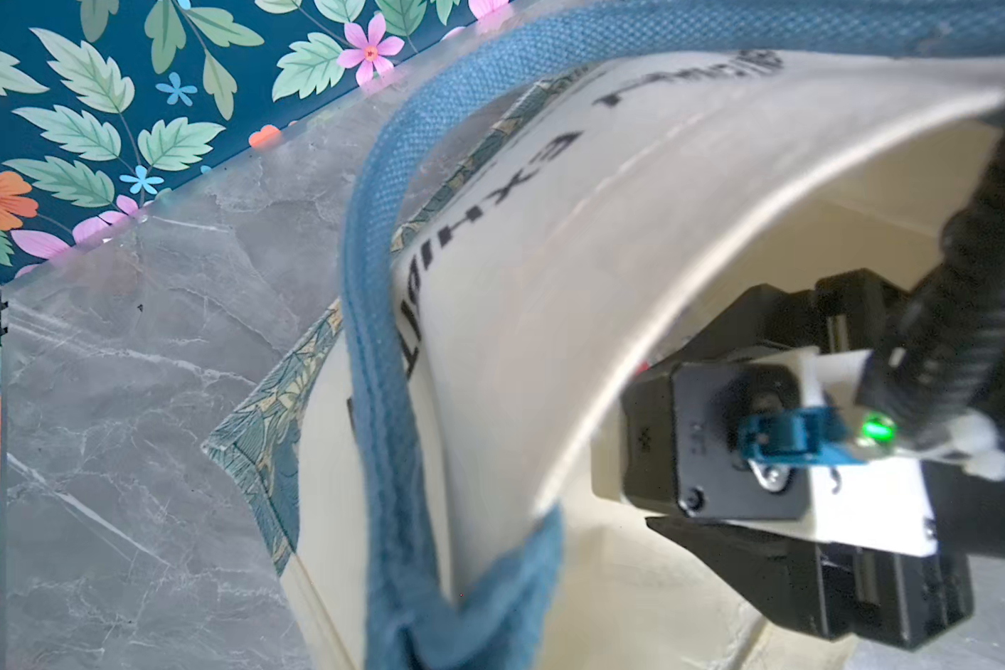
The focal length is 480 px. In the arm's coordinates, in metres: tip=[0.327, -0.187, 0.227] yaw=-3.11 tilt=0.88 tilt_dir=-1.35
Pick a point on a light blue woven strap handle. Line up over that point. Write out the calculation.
Light blue woven strap handle: at (449, 659)
Where the gripper would land: (557, 585)
Gap right in the image ≈ 0.003 m
Gap up in the image ≈ -0.001 m
Image right, in the arm's axes = (cos(yaw), sin(yaw)) = (cos(-3.11), sin(-3.11)) = (-1.000, -0.032)
Image up, in the arm's axes = (-sin(yaw), cos(yaw)) = (0.032, -1.000)
Move = gap right * image right + gap up * image up = 0.003 * (-1.000, -0.032) + (-0.001) * (0.032, -1.000) = (-0.003, 0.001) m
New position = tip + move = (0.327, -0.187) + (-0.003, 0.001) = (0.324, -0.186) m
Length of the move = sqrt((-0.003)^2 + 0.001^2) = 0.003 m
Already lined up (within 0.02 m)? 0.003 < 0.02, so yes
